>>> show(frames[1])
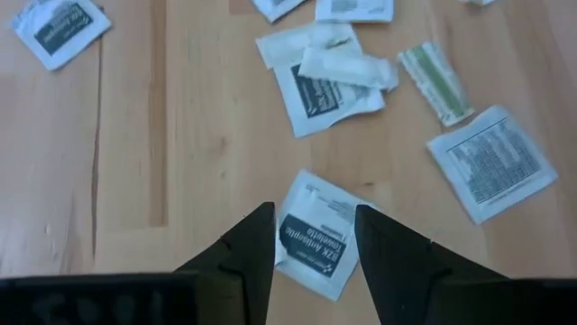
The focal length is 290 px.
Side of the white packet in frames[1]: right.
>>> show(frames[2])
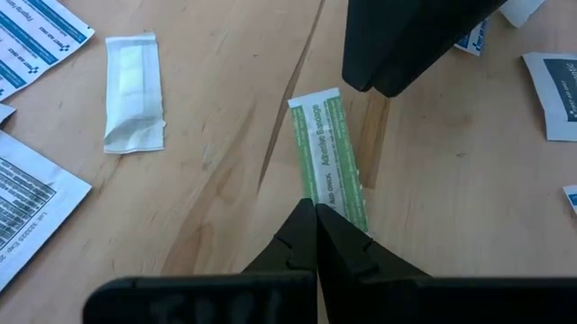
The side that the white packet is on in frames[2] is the left.
